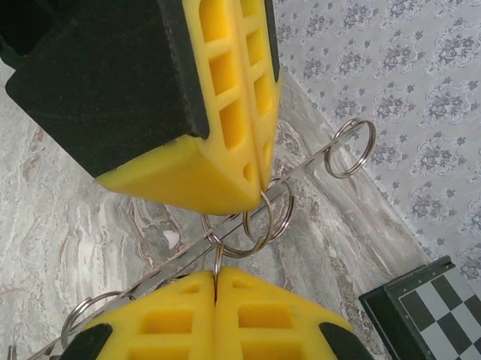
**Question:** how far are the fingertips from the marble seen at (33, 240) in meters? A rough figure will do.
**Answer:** 0.28

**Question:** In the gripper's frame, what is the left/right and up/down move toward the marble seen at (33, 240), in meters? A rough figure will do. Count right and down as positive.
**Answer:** (-0.17, 0.13)

